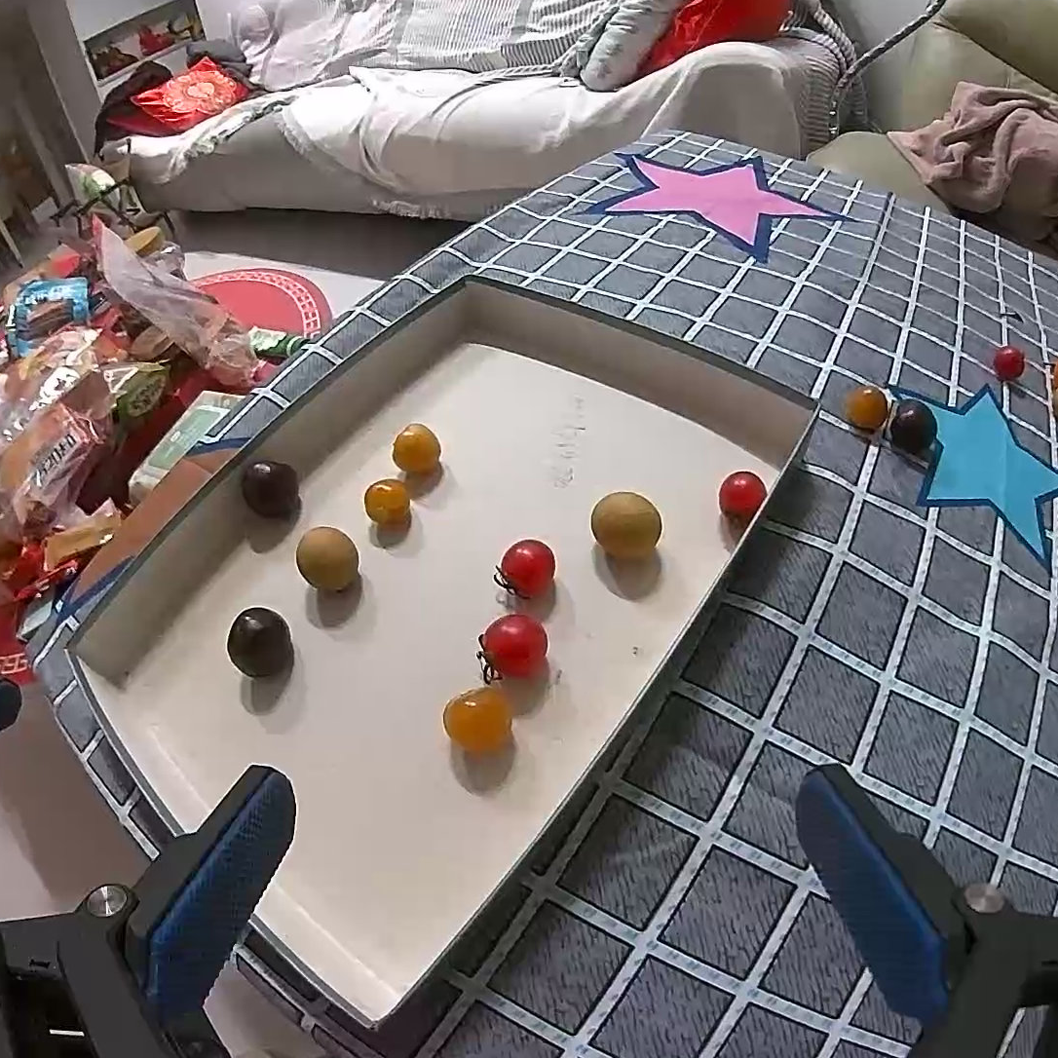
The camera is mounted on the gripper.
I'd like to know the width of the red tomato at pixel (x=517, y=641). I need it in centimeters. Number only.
2.3

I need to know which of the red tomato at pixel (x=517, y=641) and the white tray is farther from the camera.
white tray

